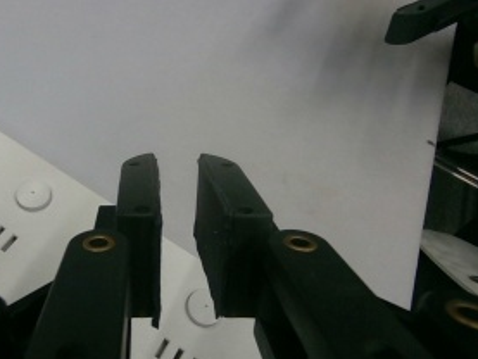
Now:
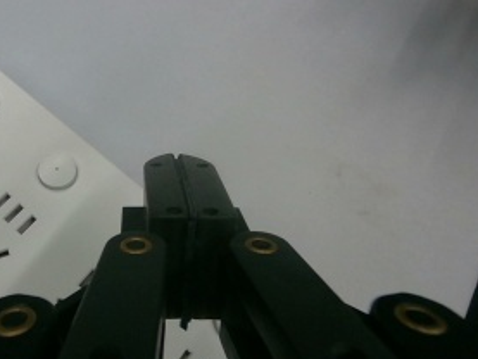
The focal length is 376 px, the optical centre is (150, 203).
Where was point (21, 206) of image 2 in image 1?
[3, 227]
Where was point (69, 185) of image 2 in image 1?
[45, 205]
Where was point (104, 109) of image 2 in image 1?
[71, 145]
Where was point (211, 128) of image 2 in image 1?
[168, 153]
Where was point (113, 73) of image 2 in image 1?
[76, 114]
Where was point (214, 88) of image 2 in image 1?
[167, 119]
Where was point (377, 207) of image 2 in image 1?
[321, 206]
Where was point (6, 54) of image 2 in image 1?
out of view
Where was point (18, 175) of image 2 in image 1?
out of view
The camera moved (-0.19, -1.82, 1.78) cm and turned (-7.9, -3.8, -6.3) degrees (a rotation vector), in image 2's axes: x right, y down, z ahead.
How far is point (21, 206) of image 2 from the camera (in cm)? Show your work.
Same point in image 1: (3, 227)
Lens distortion: small
Without the rotation = (3, 227) rotated by (7.9, 3.8, 6.3) degrees = (32, 161)
Shift in y = 161 - 206 = -45 px
Pixels from centre = 161 - 203 = -42 px
Depth = (focal length × move down - pixels from centre × move ahead) / shift = (376 × (-1.82) - (-42) × 1.78) / (-45) = (-684.32 - (-74.76)) / (-45) = -609.56 / (-45) = 13.5 cm
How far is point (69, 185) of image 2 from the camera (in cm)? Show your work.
Same point in image 1: (45, 205)
Lens distortion: small
Without the rotation = (45, 205) rotated by (7.9, 3.8, 6.3) degrees = (74, 143)
Shift in y = 143 - 185 = -42 px
Pixels from centre = 143 - 203 = -60 px
Depth = (focal length × move down - pixels from centre × move ahead) / shift = (376 × (-1.82) - (-60) × 1.78) / (-42) = (-684.32 - (-106.8)) / (-42) = -577.52 / (-42) = 13.8 cm
